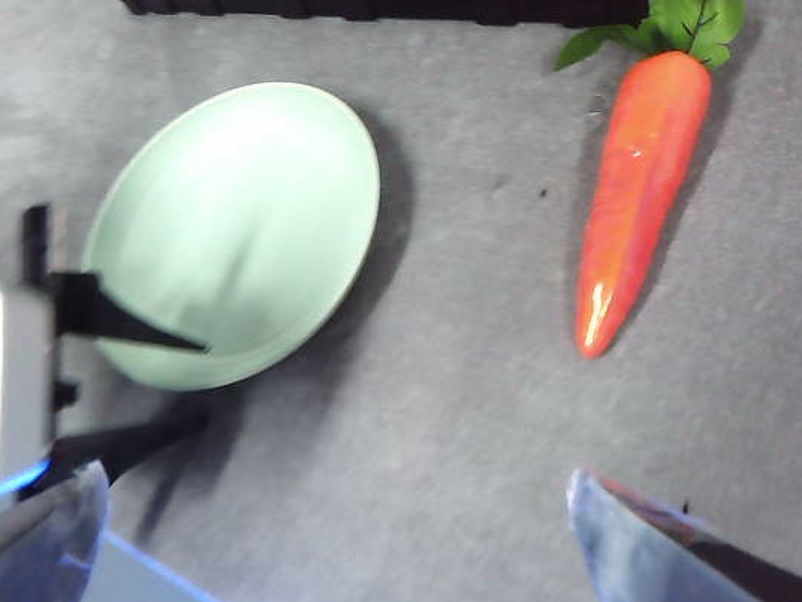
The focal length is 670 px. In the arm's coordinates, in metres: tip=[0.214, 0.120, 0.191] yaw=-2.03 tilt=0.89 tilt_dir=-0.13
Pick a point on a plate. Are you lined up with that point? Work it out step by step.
Plate: pixel (244, 208)
Going straight down, the gripper lands at: (497, 597)
Gap right in the picture ≈ -0.136 m
Gap up in the picture ≈ 0.235 m
Picture right, in the arm's axes = (cos(yaw), sin(yaw)) = (cos(-2.03), sin(-2.03)) = (-0.443, -0.896)
Picture up, in the arm's axes = (-sin(yaw), cos(yaw)) = (0.896, -0.443)
Move = gap right × picture right + gap up × picture up = -0.136 × (-0.443, -0.896) + 0.235 × (0.896, -0.443) = (0.271, 0.018) m
Target = tip + move = (0.214, 0.120) + (0.271, 0.018) = (0.485, 0.138) m
Length of the move = √(0.271² + 0.018²) = 0.272 m
Lined up (within 0.02 m)? 0.272 ≥ 0.02, so no
